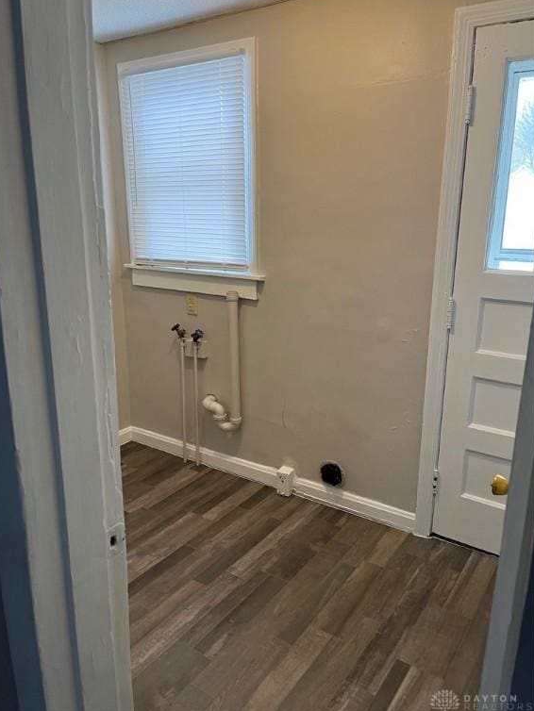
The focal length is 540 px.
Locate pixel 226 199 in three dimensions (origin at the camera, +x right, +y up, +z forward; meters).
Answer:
(-0.21, 0.83, 2.87)

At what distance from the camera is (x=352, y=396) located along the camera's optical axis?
2.70 metres

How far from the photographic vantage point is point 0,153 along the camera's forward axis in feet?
1.83

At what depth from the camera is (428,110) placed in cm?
221

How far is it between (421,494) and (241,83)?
7.18 ft

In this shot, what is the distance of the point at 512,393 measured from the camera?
2284mm

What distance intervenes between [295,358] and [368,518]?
35.4 inches

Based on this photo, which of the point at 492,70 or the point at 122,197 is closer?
the point at 492,70

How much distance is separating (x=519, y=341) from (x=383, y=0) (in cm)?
151

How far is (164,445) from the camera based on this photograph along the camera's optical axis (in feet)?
11.7

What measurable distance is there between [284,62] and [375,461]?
1957 mm

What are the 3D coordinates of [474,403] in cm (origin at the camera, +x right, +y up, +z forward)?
(91, -21, 239)

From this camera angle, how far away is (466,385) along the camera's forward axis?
7.79 ft

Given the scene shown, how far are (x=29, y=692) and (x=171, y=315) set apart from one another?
2.67 m

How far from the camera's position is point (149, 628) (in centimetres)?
206

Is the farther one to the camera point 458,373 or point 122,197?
point 122,197

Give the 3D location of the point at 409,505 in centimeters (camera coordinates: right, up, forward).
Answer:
(70, -74, 264)

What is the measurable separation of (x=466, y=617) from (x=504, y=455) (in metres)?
0.68

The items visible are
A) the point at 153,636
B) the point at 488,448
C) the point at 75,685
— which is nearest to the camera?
the point at 75,685

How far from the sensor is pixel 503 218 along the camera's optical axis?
2167 mm

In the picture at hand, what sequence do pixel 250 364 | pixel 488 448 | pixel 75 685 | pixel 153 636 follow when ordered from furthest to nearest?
pixel 250 364, pixel 488 448, pixel 153 636, pixel 75 685

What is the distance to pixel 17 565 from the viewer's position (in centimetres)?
69
